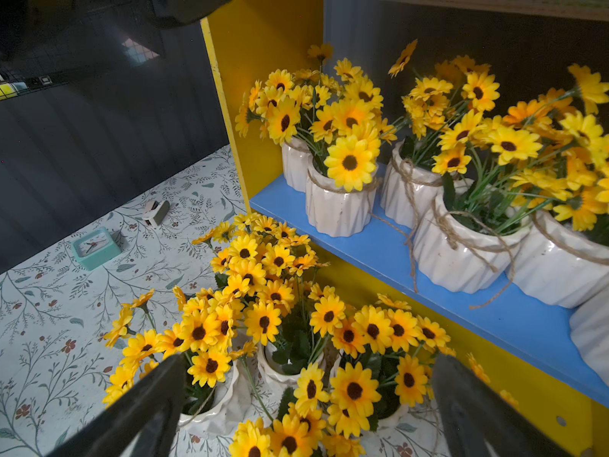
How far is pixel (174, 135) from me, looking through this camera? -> ~72.0cm
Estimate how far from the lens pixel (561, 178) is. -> ~19.3cm
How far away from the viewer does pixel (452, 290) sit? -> ~27.6cm
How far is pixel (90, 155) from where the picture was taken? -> ~59.2cm
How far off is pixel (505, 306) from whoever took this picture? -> ~26.5cm
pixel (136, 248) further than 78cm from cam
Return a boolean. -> False
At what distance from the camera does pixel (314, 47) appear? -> ~35.3cm
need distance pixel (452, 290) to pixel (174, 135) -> ~74.9cm
